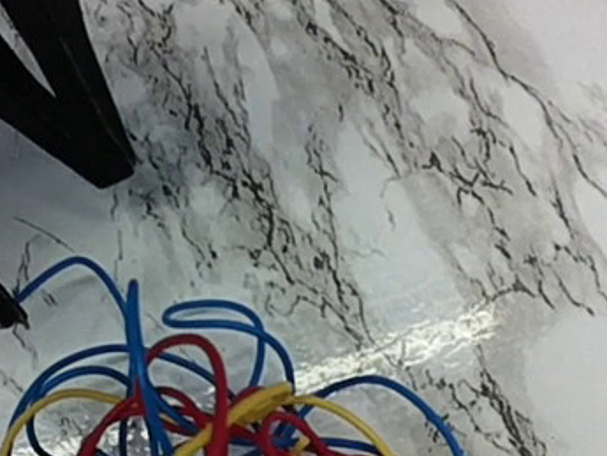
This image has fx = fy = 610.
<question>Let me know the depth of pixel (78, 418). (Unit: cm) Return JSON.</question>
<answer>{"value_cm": 14.1}</answer>
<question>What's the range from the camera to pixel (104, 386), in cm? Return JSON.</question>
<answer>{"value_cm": 14.3}</answer>
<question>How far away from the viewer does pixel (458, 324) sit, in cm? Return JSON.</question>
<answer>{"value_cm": 15.6}</answer>
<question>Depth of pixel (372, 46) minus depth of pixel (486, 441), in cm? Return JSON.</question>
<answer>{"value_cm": 3.1}</answer>
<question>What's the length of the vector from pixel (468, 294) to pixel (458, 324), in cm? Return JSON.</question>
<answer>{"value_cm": 0.9}</answer>
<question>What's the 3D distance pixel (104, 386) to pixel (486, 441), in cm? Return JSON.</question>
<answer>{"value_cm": 10.0}</answer>
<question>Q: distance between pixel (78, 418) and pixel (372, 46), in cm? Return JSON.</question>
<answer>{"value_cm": 13.4}</answer>
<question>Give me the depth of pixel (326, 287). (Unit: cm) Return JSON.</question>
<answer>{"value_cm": 15.6}</answer>
